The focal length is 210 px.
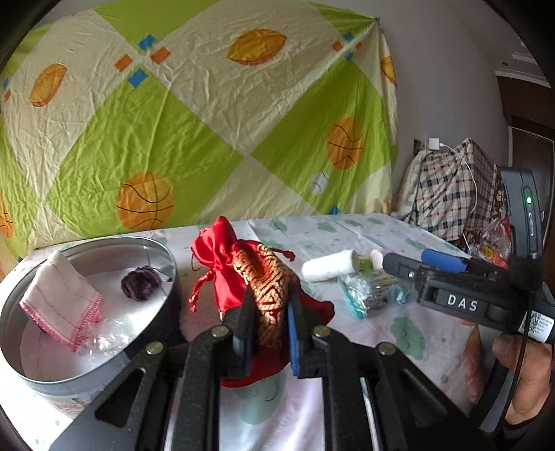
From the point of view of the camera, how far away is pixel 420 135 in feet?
2.143

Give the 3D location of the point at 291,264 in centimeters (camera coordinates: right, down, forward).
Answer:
(3.3, 4.5, 34.6)

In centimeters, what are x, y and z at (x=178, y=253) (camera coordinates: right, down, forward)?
(-17.6, 3.1, 37.6)

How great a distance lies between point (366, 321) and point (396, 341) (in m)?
0.046

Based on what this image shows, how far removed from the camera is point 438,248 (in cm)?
40.5

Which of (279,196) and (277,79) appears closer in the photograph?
(277,79)

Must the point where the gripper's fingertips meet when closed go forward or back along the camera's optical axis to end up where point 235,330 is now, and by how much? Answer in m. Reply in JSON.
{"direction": "back", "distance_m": 0.052}

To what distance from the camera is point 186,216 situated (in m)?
0.486

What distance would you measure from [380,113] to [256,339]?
2.299 ft

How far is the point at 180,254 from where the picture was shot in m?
0.373

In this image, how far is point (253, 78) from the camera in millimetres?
386

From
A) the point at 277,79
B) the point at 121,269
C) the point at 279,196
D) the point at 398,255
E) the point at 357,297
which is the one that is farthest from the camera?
the point at 279,196

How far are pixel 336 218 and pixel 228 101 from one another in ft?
1.387

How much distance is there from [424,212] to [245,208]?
2.147 ft

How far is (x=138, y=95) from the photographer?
0.311 meters

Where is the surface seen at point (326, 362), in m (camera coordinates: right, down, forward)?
(0.020, 0.045, 0.065)

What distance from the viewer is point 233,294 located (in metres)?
0.117

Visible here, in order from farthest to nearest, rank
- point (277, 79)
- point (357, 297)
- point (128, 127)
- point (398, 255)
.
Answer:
point (277, 79) > point (128, 127) > point (357, 297) > point (398, 255)

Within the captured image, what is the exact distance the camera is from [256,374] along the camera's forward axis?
8.9 centimetres

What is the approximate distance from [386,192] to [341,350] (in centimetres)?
67.7

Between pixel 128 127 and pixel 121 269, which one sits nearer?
pixel 121 269

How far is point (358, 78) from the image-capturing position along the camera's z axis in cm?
46.6

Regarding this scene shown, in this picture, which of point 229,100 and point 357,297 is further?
point 229,100

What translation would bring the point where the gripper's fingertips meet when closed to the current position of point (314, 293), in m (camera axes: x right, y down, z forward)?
(0.059, 0.041, 0.146)

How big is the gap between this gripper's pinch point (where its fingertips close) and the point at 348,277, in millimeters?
160

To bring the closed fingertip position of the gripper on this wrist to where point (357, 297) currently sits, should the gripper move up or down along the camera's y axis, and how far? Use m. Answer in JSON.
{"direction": "down", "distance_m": 0.038}

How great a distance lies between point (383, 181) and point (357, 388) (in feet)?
2.220
